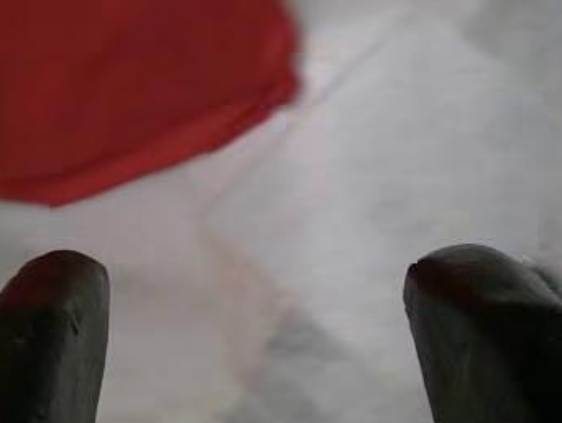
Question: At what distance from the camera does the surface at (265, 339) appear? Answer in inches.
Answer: About 26.7 in

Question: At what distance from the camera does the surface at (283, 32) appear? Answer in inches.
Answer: About 23.6 in

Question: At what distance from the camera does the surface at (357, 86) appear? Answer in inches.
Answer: About 25.7 in

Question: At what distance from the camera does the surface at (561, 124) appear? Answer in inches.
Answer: About 24.8 in

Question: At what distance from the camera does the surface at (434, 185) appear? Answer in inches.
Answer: About 25.4 in

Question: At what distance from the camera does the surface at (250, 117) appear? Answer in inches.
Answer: About 25.3 in

